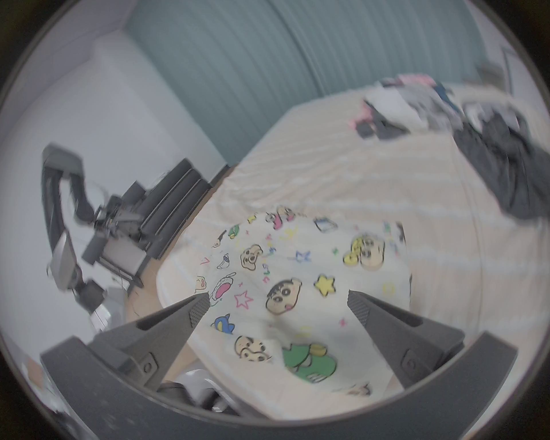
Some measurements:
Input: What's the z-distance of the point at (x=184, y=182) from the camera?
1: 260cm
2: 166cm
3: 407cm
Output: 2
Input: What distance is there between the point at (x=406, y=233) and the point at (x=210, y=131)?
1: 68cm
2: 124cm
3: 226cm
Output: 3
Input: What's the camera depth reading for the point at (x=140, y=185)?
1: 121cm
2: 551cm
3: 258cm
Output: 1
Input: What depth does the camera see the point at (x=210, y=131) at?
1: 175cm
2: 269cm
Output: 1
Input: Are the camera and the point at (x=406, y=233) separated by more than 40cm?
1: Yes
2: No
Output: 2
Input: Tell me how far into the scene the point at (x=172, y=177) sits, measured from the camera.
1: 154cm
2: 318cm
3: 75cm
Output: 1
